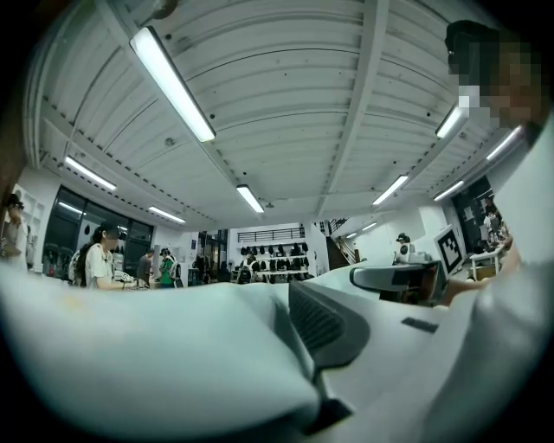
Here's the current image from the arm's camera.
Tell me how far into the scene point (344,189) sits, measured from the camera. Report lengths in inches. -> Approx. 117.4 in.
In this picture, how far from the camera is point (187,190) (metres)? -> Approx. 2.647 m.
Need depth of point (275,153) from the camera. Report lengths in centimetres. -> Approx. 191.3 cm.
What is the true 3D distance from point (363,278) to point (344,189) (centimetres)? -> Approx. 336.3 cm.
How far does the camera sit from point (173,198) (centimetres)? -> Approx. 287.4 cm.
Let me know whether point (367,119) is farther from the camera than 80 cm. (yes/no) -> Yes.
